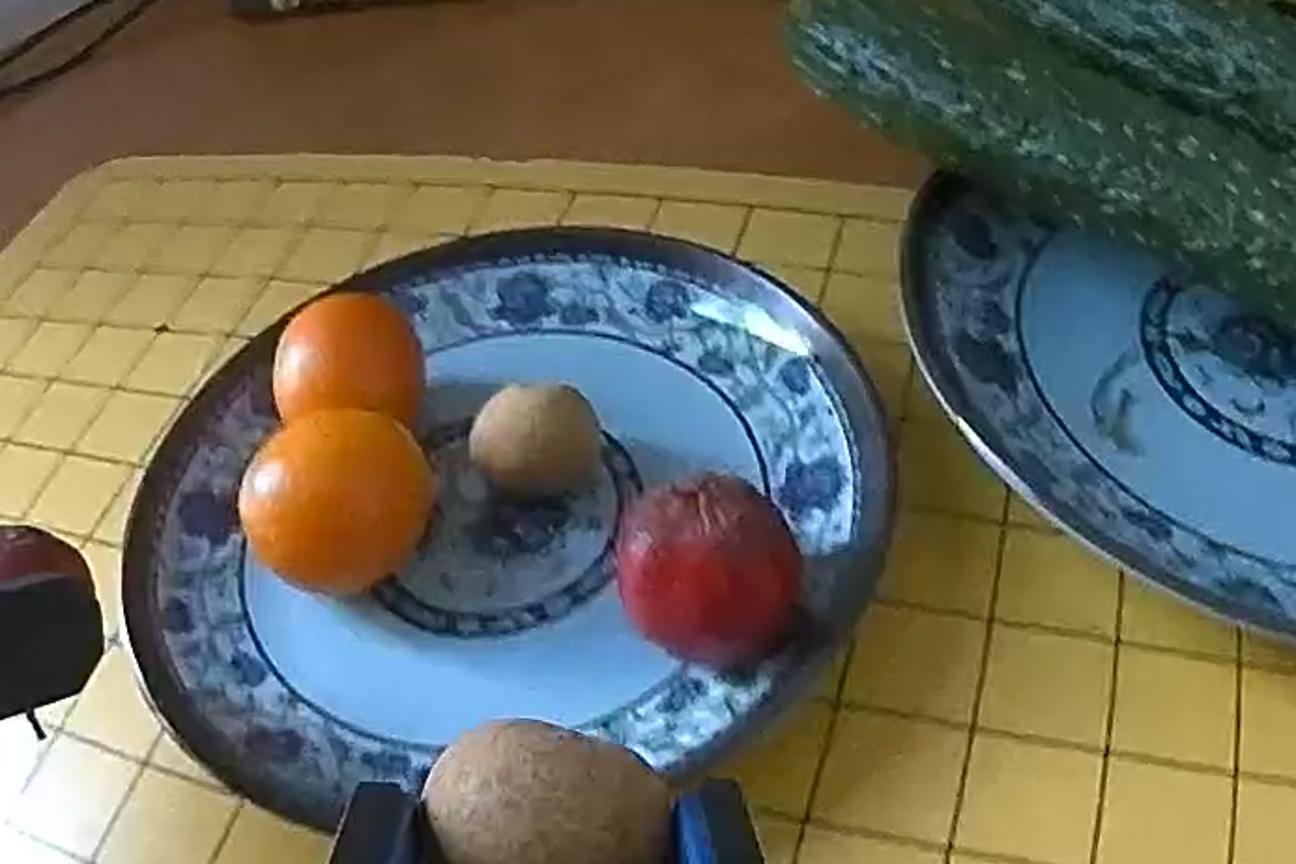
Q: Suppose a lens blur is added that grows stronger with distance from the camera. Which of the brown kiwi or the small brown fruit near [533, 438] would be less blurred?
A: the brown kiwi
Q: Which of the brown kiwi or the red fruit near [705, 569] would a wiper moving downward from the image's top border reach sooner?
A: the red fruit
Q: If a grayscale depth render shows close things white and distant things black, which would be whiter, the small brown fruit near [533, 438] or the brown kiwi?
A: the brown kiwi
